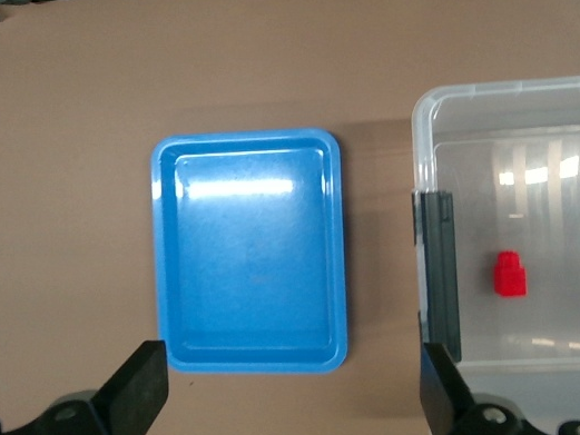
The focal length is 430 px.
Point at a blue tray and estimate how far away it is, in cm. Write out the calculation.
Position in the image: (248, 245)
Opposite edges: (244, 132), (254, 370)
Span in pixels = √((254 - 244)² + (370 - 132)²) = 238 px
Actual span ≈ 32.9 cm
Depth = focal length × actual span / span in pixels = 430 × 32.9 / 238 = 59.4 cm
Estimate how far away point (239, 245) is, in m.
0.62
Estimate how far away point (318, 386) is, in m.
0.62
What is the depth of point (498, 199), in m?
0.59
